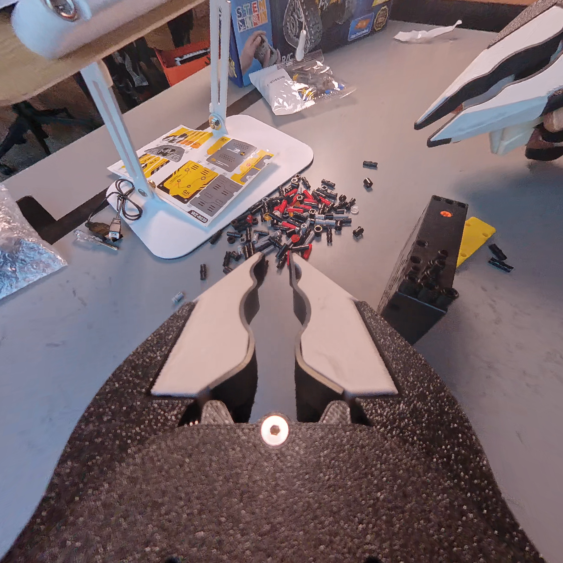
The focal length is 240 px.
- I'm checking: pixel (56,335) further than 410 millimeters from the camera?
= No
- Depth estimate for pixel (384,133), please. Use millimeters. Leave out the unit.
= 303
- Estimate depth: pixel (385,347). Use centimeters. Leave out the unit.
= 7.7
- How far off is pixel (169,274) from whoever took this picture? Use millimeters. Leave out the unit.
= 228
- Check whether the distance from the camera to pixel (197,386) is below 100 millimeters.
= Yes
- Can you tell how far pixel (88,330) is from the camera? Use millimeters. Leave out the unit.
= 207
